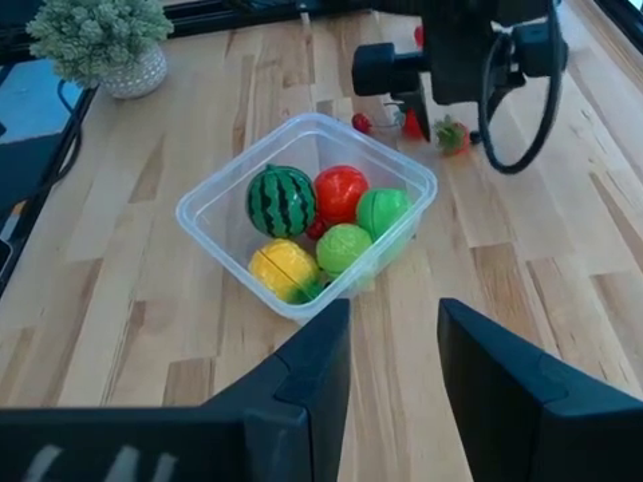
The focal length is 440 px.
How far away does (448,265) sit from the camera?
38.4 centimetres

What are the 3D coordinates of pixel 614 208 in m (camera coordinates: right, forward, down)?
(0.274, 0.389, -0.031)

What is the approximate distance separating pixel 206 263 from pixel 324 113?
0.24m

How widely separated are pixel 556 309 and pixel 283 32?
57.5 centimetres

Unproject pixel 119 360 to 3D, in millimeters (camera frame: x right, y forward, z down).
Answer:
(-169, 388, 101)

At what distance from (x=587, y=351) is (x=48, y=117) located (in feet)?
2.37

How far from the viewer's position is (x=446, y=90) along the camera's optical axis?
0.37 m

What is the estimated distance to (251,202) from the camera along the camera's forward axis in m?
0.39

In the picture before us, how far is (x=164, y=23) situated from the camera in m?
0.61

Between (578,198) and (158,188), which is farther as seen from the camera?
(158,188)

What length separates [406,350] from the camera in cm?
34.4

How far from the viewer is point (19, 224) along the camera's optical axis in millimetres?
513

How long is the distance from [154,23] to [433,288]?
506 millimetres

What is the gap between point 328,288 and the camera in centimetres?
31.7

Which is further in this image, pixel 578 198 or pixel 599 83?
pixel 599 83

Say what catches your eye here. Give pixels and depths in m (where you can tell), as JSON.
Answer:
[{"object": "spiky plant", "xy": [102, 38], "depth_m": 0.557}, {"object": "clear tupperware", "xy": [308, 212]}]

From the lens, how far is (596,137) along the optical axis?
445mm
